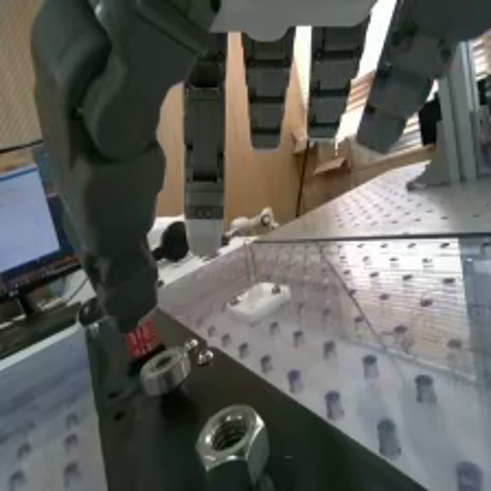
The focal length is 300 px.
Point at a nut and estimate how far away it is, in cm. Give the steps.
Location: (233, 448)
Opposite edges: (198, 448), (268, 448)
Span in the image = 268 - 198 = 70 px
Actual span: about 2.0 cm
Depth = focal length * actual span / span in the image = 300 * 2.0 / 70 = 8.6 cm
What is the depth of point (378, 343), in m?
0.145
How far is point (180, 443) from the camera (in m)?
0.118
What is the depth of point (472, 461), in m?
0.083
